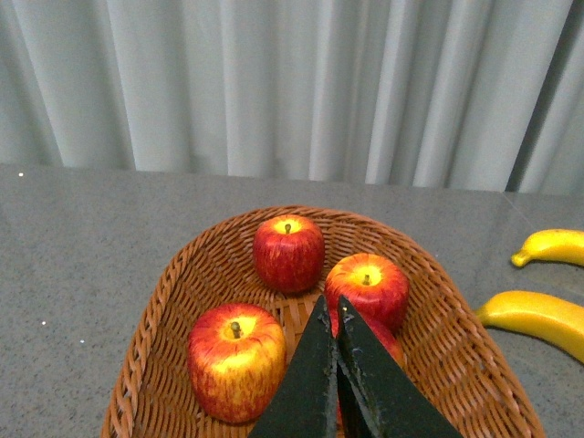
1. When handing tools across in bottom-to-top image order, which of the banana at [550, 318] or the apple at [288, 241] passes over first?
the banana
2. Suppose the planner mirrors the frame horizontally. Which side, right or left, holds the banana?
left
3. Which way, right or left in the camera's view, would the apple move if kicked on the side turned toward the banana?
left
